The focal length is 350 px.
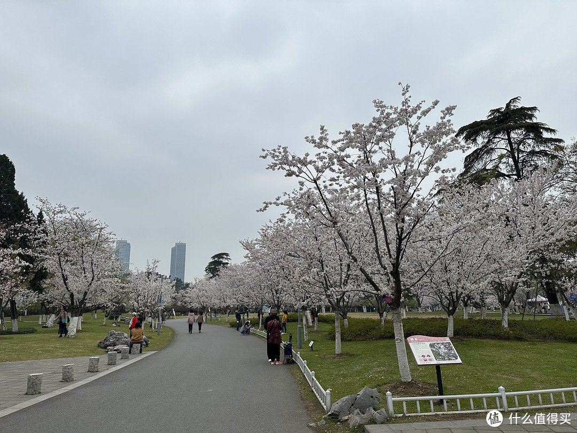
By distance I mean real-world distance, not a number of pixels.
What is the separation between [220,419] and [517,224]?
21.1 m

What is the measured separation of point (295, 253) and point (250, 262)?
13.3 metres

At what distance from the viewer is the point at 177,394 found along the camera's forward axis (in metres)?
8.85

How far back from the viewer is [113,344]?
18.4 m

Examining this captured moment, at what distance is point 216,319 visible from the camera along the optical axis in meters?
61.8

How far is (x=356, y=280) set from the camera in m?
14.9

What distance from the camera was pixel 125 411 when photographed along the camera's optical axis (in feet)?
24.1

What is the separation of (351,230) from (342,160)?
3.02 m

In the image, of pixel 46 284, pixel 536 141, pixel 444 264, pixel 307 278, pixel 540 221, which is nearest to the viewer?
pixel 307 278

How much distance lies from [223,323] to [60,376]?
40.3 metres

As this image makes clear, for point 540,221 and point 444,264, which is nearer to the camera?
point 444,264

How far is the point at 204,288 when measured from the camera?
63.2m

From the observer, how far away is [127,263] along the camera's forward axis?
121 feet

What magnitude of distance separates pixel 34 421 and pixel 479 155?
28.9m

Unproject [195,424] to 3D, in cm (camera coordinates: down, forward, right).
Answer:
(383, 648, -171)

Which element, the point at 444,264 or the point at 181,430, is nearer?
the point at 181,430

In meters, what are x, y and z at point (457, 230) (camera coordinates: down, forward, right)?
(0.38, 9.50, 4.54)

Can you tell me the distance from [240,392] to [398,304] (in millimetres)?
4607

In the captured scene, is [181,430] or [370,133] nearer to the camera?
[181,430]

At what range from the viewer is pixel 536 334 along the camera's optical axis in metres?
17.5

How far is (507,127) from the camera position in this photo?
24438mm

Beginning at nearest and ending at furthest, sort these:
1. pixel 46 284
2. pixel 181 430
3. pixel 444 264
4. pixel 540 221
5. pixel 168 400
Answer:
pixel 181 430 → pixel 168 400 → pixel 444 264 → pixel 540 221 → pixel 46 284

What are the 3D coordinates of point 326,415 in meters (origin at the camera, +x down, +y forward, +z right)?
(3.76, 6.68, 0.72)
